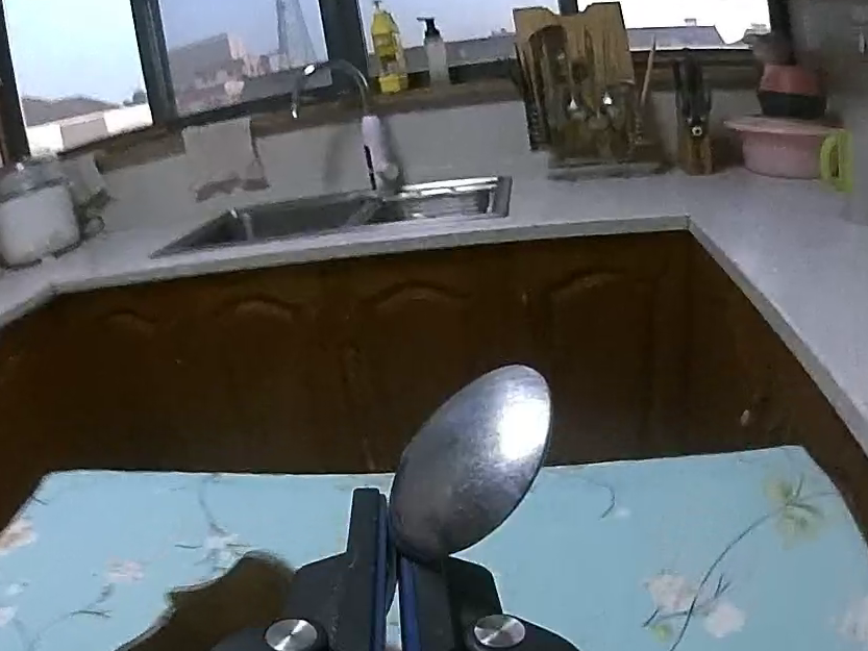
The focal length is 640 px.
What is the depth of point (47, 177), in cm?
166.1
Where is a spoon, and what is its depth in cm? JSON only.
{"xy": [470, 465], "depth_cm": 10.0}
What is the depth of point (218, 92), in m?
1.893
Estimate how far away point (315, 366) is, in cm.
135.4
